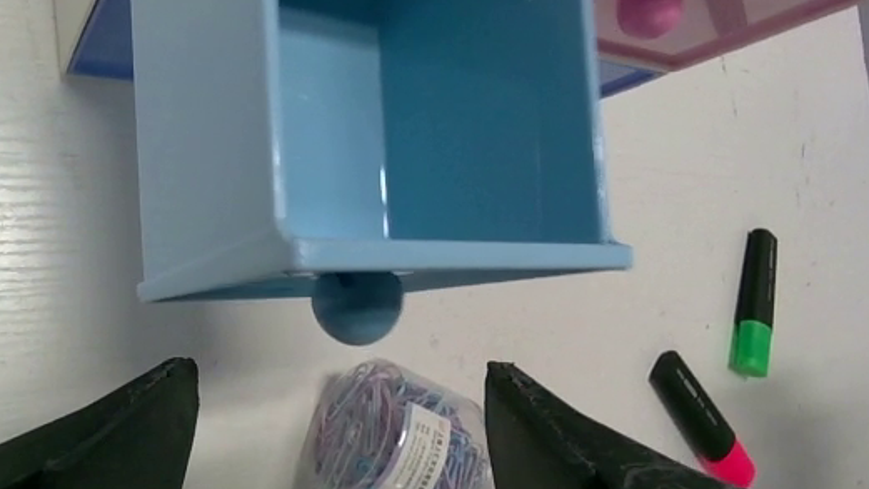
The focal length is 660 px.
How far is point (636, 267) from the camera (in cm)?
38.8
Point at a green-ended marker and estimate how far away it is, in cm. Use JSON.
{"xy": [753, 321], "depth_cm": 43.5}
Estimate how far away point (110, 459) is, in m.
0.100
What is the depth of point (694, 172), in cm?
43.2
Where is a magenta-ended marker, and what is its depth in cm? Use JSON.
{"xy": [701, 423], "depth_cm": 39.0}
